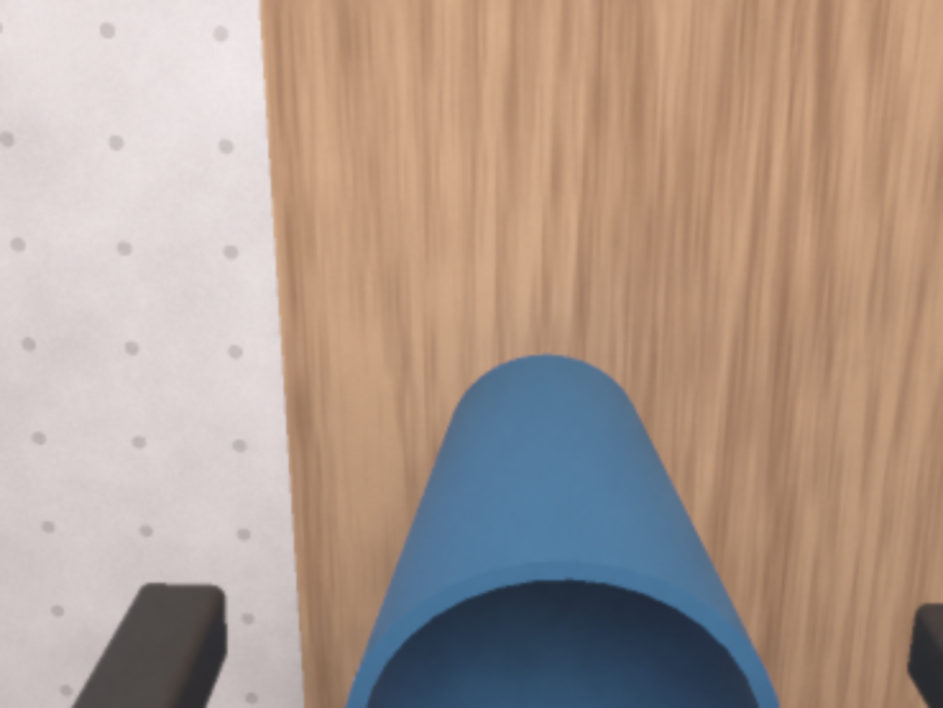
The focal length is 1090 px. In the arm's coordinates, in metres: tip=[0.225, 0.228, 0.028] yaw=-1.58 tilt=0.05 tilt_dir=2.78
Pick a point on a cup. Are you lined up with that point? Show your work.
Cup: pixel (555, 647)
Going straight down, the gripper lands at: (542, 278)
Offset right in the picture: about 0.005 m
Offset up in the picture: about -0.066 m
Picture right, in the arm's axes = (cos(yaw), sin(yaw)) = (cos(-1.58), sin(-1.58)) = (-0.009, -1.000)
Picture up, in the arm's axes = (-sin(yaw), cos(yaw)) = (1.000, -0.009)
Move = offset right * picture right + offset up * picture up = 0.005 * (-0.009, -1.000) + (-0.066) * (1.000, -0.009) = (-0.066, -0.004) m
Target = tip + move = (0.225, 0.228) + (-0.066, -0.004) = (0.159, 0.224) m
Distance to move = sqrt((-0.066)^2 + (-0.004)^2) = 0.066 m
Lined up (within 0.02 m)? 0.066 >= 0.02, so no
